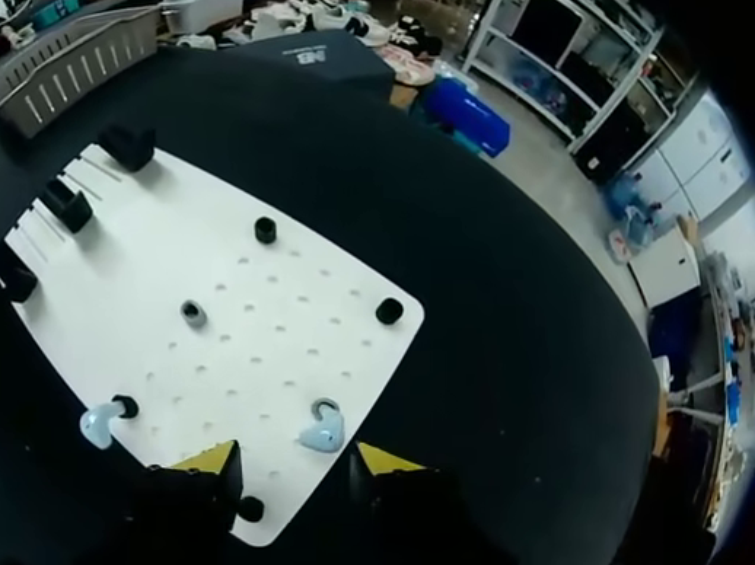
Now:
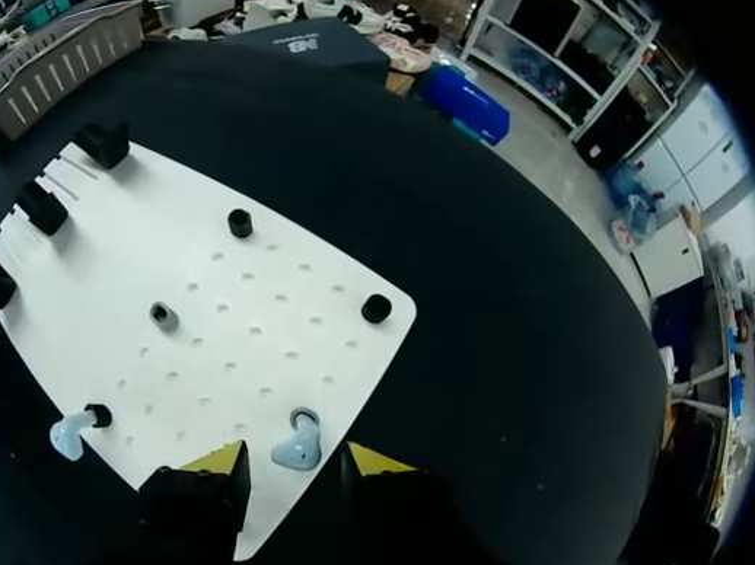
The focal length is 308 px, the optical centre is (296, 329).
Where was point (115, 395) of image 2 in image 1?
[143, 387]
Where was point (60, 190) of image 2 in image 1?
[83, 189]
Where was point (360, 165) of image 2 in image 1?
[373, 179]
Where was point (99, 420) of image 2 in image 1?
[127, 410]
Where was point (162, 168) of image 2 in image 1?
[186, 174]
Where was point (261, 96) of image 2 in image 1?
[279, 109]
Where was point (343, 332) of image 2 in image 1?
[359, 332]
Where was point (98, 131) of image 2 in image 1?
[125, 135]
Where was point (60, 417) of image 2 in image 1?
[84, 409]
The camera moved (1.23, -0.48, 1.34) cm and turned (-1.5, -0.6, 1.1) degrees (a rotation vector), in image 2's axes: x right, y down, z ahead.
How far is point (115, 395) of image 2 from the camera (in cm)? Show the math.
In image 1: (143, 387)
Lens distortion: too large to triangulate
Depth: about 13.1 cm
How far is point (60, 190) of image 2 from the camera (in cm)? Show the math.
In image 1: (83, 189)
Lens distortion: too large to triangulate
Depth: about 16.2 cm
